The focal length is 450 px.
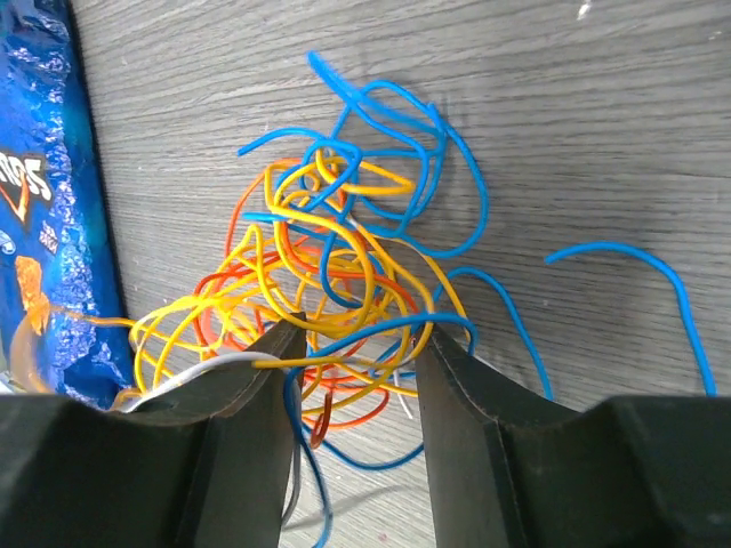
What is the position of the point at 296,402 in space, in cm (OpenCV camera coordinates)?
(-1.9, 3.5, 12.2)

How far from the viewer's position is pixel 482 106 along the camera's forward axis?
0.120 meters

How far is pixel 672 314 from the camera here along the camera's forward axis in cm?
10.8

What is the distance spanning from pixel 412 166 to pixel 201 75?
4.23 inches

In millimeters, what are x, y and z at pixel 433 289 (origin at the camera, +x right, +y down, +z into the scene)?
(22, 5, 147)

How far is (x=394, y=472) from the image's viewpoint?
0.187 m

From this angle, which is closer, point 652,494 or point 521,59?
point 652,494

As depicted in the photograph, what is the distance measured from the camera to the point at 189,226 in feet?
0.739

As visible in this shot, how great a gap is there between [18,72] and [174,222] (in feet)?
0.376

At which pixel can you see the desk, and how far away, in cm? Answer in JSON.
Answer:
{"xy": [595, 126], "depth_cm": 10.6}

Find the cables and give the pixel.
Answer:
[342,251]

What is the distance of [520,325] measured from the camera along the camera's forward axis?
132 mm

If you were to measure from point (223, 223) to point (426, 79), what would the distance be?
0.119m

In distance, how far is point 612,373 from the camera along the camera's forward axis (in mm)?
121

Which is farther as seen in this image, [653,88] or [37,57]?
[37,57]

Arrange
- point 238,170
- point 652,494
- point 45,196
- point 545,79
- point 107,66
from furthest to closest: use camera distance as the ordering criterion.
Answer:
1. point 45,196
2. point 107,66
3. point 238,170
4. point 545,79
5. point 652,494

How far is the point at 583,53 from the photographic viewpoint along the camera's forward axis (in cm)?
10.3

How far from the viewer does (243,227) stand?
0.646ft
